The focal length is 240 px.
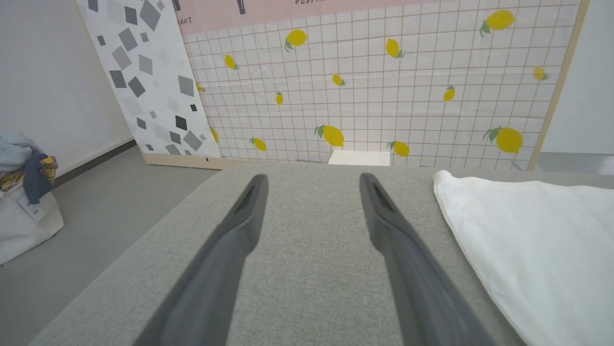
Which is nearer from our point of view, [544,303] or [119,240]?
[544,303]

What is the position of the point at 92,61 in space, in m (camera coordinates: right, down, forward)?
(-1.335, -0.650, 1.437)

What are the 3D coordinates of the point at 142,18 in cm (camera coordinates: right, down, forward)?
(-65.9, -59.5, 93.4)

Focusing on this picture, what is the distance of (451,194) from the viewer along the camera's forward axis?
1.017ft

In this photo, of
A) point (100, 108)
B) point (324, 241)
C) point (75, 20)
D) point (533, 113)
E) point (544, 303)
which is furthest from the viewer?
point (100, 108)

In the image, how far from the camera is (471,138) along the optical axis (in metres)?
0.804

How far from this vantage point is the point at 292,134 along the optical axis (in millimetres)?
1012

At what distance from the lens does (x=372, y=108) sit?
85.6cm

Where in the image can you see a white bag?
[21, 226]

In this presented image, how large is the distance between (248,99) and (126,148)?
4.310 feet

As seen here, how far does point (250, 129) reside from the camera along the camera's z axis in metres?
1.064

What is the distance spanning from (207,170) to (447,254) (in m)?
1.251

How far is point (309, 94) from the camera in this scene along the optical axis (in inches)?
35.53

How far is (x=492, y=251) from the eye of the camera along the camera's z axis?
22.5 cm

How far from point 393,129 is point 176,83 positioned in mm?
951

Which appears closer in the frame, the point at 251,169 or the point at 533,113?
the point at 251,169

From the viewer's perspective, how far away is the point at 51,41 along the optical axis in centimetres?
124.3

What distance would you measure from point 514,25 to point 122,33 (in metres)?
1.443
